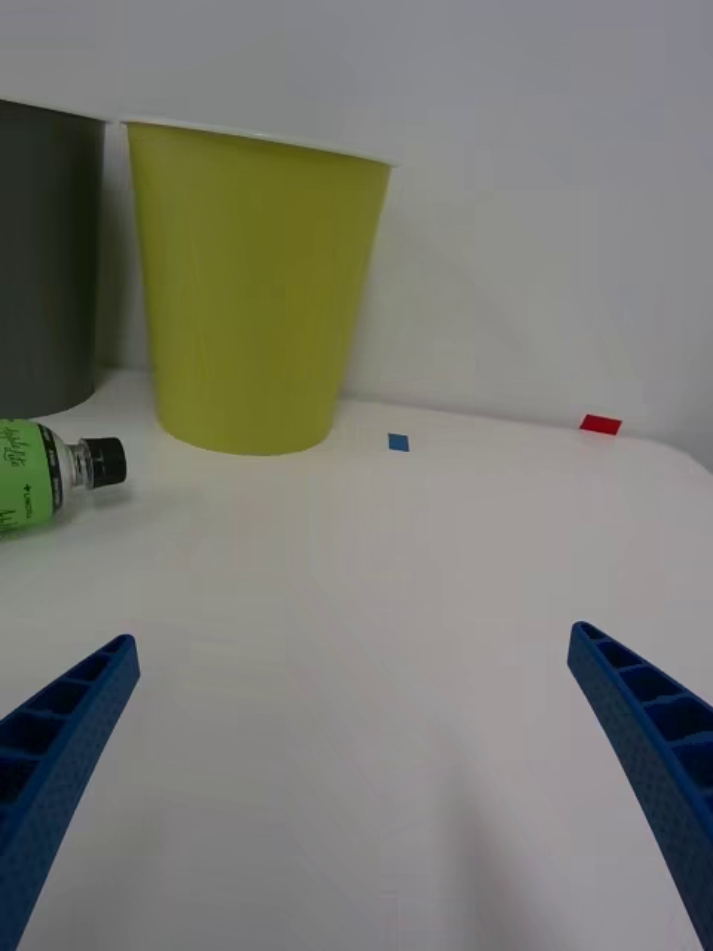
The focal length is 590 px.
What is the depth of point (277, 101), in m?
0.51
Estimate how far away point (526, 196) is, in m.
0.55
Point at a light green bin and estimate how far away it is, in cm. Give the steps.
Position in the image: (257, 283)
Edges: (211, 449), (260, 140)
Size in the image = √((260 - 211)² + (449 - 140)²) = 313 px
Actual size ≈ 22.7 cm
Depth = focal length × actual size / size in the image = 590 × 22.7 / 313 = 42.8 cm
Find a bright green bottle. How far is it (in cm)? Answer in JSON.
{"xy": [45, 473], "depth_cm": 32.5}
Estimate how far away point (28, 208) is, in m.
0.40
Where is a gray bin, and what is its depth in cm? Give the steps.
Position in the image: (45, 254)
Edges: (52, 112), (52, 413)
Size in the image = 413 - 112 = 301 px
Actual size ≈ 22.4 cm
Depth = focal length × actual size / size in the image = 590 × 22.4 / 301 = 43.9 cm
